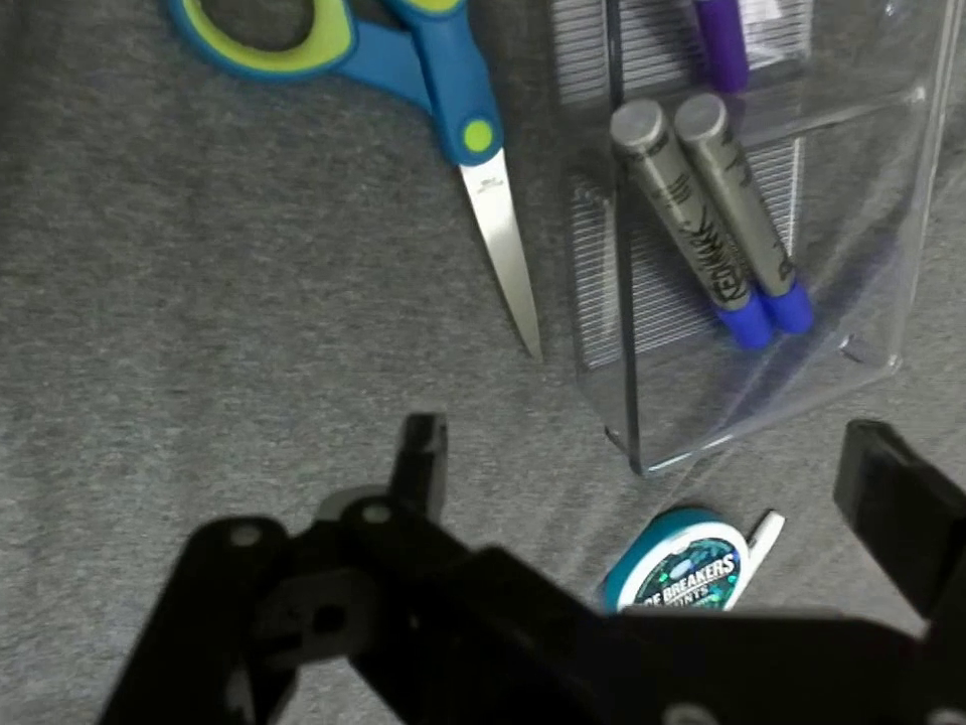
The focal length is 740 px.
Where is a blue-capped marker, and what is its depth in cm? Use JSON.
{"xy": [644, 139], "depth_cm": 19.1}
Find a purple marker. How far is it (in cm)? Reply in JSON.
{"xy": [729, 66], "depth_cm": 25.6}
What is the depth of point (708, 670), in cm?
8.3
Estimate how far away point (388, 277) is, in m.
0.259
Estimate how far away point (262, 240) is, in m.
0.235
